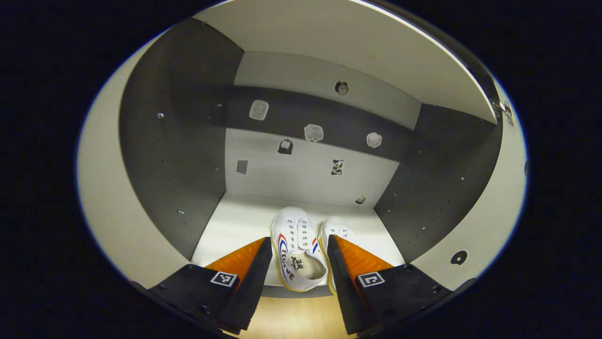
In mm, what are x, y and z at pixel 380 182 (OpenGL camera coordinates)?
(260, -42, -439)

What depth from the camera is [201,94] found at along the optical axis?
165 mm

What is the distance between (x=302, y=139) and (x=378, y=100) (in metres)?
0.233

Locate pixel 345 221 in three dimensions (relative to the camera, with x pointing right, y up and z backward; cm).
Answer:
(13.4, -16.6, -40.5)

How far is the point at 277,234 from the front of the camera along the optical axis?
0.271 m

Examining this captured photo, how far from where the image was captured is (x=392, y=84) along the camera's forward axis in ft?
0.917

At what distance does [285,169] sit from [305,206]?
5.55 inches

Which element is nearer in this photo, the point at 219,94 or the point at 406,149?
the point at 219,94

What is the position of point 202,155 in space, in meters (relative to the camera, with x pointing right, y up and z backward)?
(-0.181, 0.034, -0.235)

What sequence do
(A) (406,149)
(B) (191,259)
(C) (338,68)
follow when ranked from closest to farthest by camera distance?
(B) (191,259) → (C) (338,68) → (A) (406,149)

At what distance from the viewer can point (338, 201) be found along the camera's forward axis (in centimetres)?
46.6

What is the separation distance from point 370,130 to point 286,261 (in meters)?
0.383

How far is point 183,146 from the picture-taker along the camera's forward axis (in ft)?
0.542

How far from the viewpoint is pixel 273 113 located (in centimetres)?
31.6

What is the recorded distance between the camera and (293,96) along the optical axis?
298 millimetres

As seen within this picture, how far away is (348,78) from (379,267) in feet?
1.269

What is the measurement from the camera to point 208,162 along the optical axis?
0.266m

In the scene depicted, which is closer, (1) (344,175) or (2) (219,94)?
(2) (219,94)

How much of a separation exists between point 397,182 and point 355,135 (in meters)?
0.224

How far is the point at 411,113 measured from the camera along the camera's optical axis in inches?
12.70

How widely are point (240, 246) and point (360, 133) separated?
16.21 inches

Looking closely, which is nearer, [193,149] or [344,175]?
[193,149]

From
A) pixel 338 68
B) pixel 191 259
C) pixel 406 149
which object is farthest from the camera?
pixel 406 149
